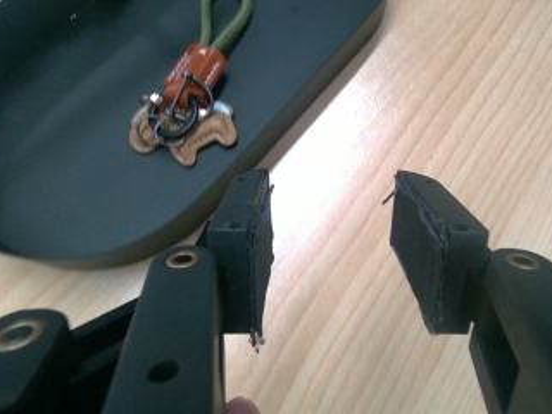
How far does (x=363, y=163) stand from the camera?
206mm

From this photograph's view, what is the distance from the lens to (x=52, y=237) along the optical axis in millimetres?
197

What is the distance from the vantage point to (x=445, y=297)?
7.8 cm

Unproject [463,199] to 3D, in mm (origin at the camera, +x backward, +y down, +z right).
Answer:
(-197, -4, 103)

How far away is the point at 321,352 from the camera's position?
175mm

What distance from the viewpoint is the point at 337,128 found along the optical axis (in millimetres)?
214

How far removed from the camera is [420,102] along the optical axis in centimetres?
21.8

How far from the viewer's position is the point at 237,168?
0.186 metres

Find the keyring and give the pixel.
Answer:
(188, 121)

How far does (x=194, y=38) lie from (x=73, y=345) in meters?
0.213

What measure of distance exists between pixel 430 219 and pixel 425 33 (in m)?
0.201

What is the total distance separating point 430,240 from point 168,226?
0.121 m

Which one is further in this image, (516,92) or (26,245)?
(516,92)

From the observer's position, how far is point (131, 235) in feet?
0.645

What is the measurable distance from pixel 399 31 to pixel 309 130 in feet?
0.311

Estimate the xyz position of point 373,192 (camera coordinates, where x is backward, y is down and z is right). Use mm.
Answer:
(-200, -8, 53)

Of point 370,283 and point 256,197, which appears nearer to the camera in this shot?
point 256,197
